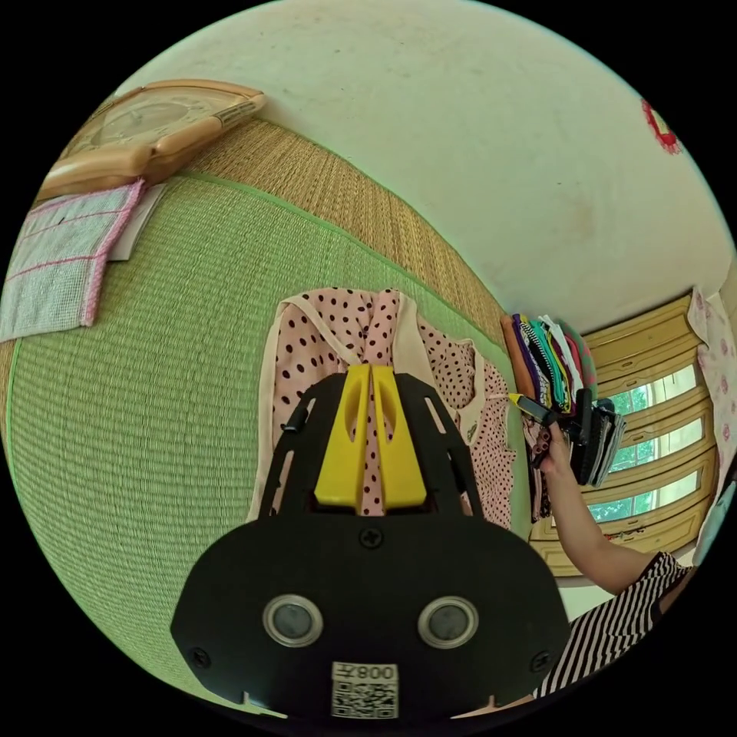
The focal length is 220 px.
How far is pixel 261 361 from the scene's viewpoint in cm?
24.7

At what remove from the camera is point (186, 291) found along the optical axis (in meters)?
0.20

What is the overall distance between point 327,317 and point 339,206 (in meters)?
0.33

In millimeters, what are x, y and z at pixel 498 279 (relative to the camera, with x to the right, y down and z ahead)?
(719, -534, 1022)

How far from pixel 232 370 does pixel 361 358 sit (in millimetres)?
181

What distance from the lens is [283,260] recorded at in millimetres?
294

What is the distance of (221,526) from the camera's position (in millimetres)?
167

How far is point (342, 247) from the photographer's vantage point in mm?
378

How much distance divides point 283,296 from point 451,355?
391 mm

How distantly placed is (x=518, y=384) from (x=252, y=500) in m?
1.24

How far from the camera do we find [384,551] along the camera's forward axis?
0.146 ft

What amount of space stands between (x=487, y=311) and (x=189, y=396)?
3.732 ft

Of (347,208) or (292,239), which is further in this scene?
(347,208)

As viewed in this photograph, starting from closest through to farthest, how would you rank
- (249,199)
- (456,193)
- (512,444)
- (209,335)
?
(209,335) → (249,199) → (456,193) → (512,444)

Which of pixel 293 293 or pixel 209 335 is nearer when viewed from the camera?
pixel 209 335

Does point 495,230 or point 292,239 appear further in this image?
point 495,230

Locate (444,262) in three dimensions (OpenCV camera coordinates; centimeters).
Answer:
(27.8, -41.9, 71.9)

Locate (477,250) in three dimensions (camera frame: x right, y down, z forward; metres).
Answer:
(0.508, -0.588, 0.852)

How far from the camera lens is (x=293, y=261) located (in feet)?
1.00

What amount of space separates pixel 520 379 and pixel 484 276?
0.59 meters

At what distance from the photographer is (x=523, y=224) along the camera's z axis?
0.66 meters

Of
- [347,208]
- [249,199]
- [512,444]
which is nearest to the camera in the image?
[249,199]

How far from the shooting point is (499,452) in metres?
0.63
